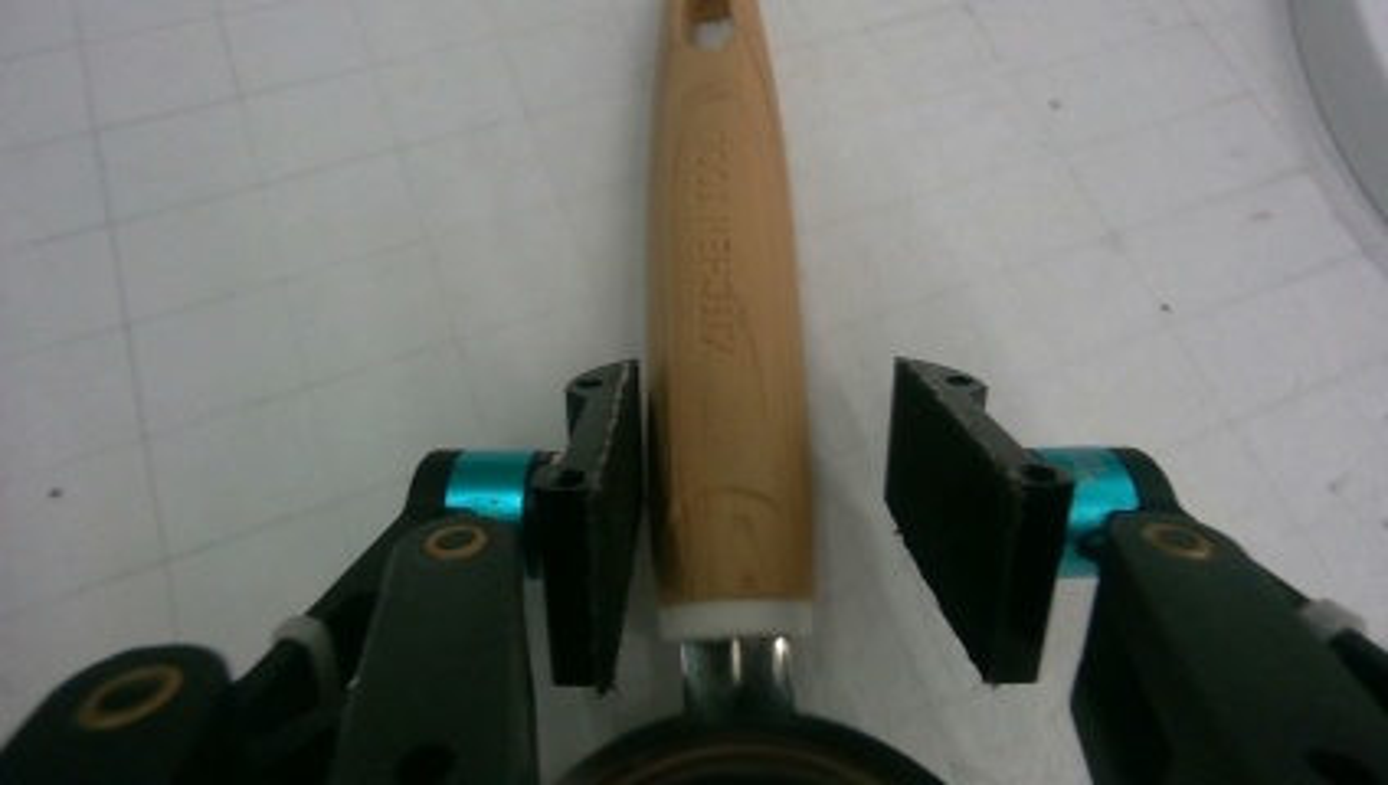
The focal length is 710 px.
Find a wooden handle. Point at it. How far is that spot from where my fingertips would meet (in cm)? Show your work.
Where the fingertips would meet: pixel (749, 433), depth ≈ 11.2 cm
Wooden handle: pixel (731, 443), depth ≈ 9.2 cm
Forward = object depth - fingertip depth = 9.2 - 11.2 = -2.0 cm
Right of the fingertips ≈ -0.4 cm
Down from the fingertips ≈ 0.0 cm
Distance = √(forward² + right² + down²) = √((-2.0)² + (-0.4)² + 0.0²) = 2.0 cm
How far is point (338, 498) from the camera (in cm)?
10.5
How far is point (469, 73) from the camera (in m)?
0.132
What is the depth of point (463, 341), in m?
0.115
